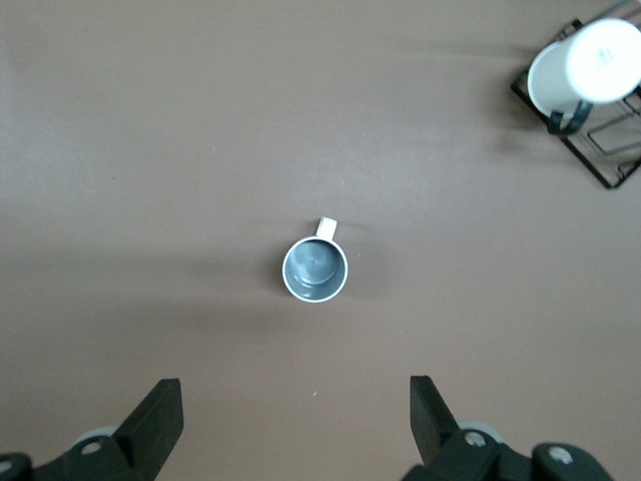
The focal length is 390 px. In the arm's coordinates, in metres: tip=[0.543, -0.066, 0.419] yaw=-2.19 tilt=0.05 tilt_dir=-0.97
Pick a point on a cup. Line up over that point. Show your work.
Cup: at (314, 265)
Going straight down, the gripper lands at: (308, 264)
Gap right in the picture ≈ 0.010 m
Gap up in the picture ≈ 0.000 m
Picture right, in the arm's axes = (cos(yaw), sin(yaw)) = (cos(-2.19), sin(-2.19)) = (-0.580, -0.814)
Picture up, in the arm's axes = (-sin(yaw), cos(yaw)) = (0.814, -0.580)
Move = gap right * picture right + gap up * picture up = 0.010 * (-0.580, -0.814) + 0.000 * (0.814, -0.580) = (-0.006, -0.008) m
Goal = tip + move = (0.543, -0.066) + (-0.006, -0.008) = (0.537, -0.074) m
Length of the move = sqrt((-0.006)^2 + (-0.008)^2) = 0.010 m
Already lined up (within 0.02 m)? 0.010 < 0.02, so yes
